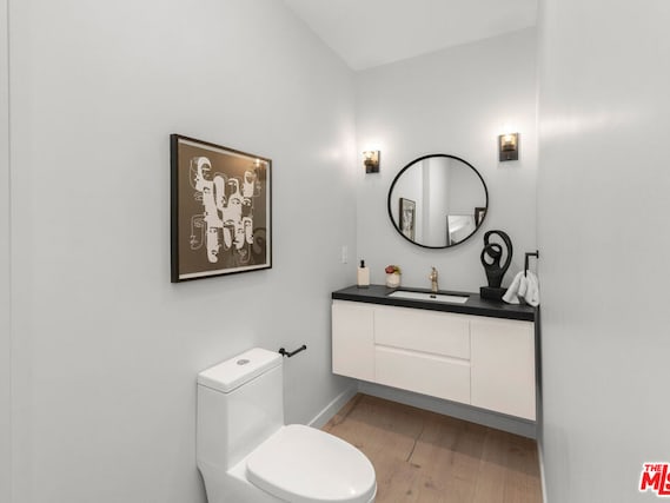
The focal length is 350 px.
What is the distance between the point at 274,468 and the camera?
1358 mm

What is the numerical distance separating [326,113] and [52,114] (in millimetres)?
1754

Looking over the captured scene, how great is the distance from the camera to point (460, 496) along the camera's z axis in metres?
1.81

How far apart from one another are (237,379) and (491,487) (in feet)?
4.94

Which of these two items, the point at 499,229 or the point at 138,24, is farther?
the point at 499,229

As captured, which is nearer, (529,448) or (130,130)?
(130,130)

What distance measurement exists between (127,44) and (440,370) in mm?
2254

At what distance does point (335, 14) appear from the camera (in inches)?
84.1

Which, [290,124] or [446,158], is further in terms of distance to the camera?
[446,158]

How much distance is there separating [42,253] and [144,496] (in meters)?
0.97

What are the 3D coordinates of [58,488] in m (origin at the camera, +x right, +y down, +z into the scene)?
(-0.85, 0.73, 1.02)

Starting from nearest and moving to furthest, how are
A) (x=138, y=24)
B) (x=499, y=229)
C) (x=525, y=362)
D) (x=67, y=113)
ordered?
1. (x=67, y=113)
2. (x=138, y=24)
3. (x=525, y=362)
4. (x=499, y=229)

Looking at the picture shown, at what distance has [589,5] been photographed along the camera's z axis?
535 mm

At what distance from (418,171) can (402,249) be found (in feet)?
1.98

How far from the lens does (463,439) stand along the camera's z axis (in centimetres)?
231

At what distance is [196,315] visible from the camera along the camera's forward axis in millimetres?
1471

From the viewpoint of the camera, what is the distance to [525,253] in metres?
2.18

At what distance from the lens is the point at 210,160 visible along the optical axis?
1.47m

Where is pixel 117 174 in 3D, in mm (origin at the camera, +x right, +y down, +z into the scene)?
(-756, -265, 1167)

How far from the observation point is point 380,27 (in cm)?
228

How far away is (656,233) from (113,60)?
1.48 meters

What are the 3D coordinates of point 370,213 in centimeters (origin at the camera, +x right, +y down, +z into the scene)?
(28, -31, 286)

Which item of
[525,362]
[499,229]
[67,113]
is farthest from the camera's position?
[499,229]
